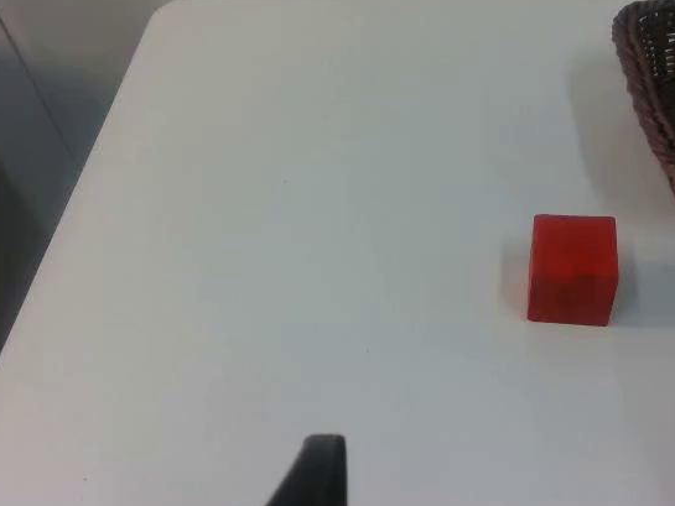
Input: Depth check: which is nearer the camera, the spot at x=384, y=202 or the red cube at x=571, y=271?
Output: The red cube at x=571, y=271, by the look of it.
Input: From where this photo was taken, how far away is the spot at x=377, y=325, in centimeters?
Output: I'd estimate 48.7 centimetres.
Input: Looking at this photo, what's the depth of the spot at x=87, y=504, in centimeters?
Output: Roughly 43.1 centimetres.
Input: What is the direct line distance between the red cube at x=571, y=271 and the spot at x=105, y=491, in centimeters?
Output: Estimated: 29.4 centimetres.
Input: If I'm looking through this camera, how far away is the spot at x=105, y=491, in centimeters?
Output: Maybe 43.4 centimetres.
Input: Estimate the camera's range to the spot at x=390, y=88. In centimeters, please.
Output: Close to 65.2 centimetres.
